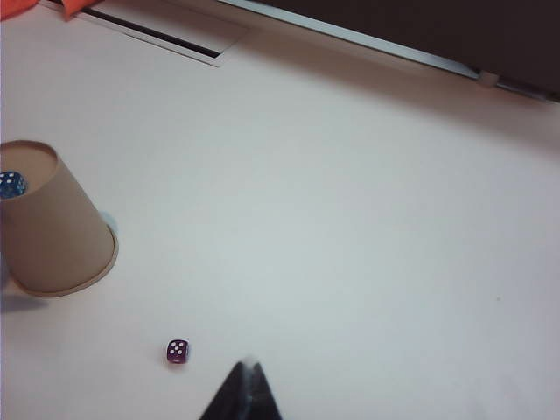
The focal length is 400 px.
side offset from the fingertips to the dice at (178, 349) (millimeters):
63 left
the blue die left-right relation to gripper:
left
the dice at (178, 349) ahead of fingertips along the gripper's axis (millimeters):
110
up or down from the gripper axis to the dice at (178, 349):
down
